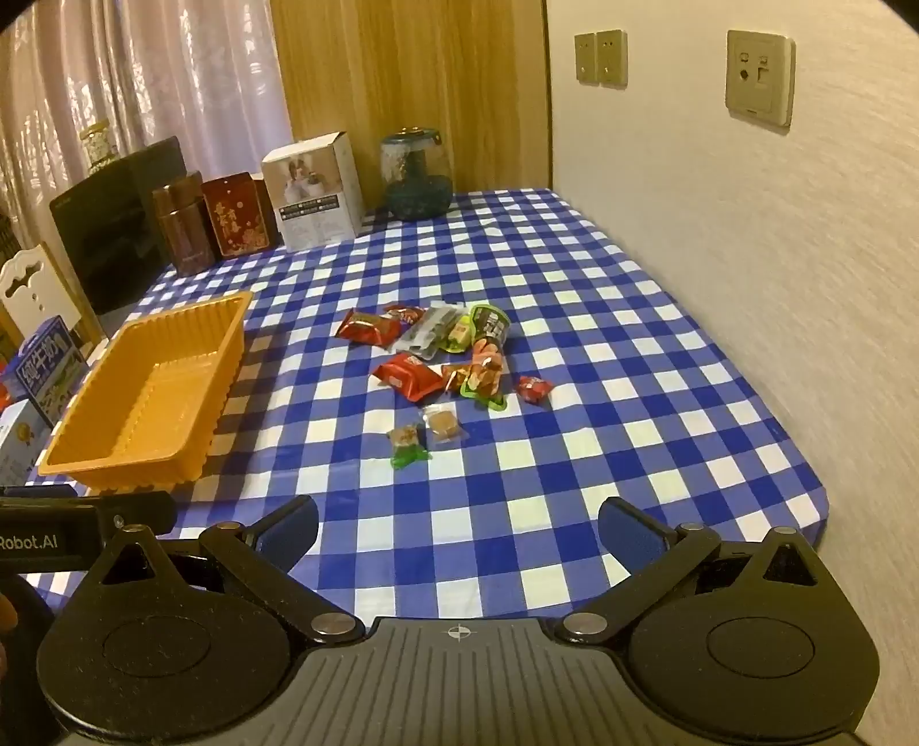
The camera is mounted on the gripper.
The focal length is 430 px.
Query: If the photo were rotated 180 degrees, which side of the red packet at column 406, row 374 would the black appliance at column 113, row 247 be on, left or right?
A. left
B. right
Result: B. right
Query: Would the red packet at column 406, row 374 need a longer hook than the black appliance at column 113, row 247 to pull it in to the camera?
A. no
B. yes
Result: A. no
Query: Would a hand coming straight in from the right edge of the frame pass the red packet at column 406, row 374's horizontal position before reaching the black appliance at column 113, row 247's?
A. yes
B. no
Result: A. yes
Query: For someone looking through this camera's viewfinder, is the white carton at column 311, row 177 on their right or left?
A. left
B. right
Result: A. left
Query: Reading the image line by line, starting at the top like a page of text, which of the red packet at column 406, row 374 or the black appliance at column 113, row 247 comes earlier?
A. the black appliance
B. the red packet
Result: A. the black appliance
